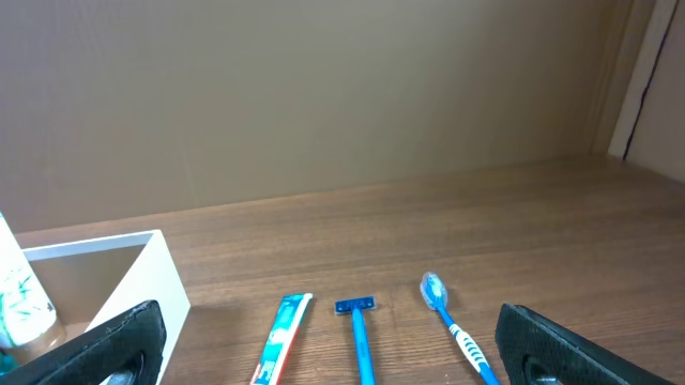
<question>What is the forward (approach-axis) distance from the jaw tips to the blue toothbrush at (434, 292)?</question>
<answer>roughly 19.7 cm</answer>
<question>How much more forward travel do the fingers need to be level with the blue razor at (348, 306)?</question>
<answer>roughly 20.0 cm</answer>
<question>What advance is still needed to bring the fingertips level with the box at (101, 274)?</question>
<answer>roughly 21.8 cm</answer>
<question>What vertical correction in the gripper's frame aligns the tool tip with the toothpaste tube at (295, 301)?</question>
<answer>down: 18.3 cm</answer>
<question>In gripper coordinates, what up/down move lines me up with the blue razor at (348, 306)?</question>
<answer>down: 18.1 cm</answer>
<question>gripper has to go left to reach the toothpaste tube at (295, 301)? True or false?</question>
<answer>true</answer>
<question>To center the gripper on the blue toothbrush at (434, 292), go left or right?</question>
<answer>right</answer>
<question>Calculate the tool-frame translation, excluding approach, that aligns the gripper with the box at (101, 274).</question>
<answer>left: 25.1 cm; down: 15.7 cm</answer>
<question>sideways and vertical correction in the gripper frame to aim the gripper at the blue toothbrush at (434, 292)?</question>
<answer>right: 9.2 cm; down: 16.1 cm</answer>
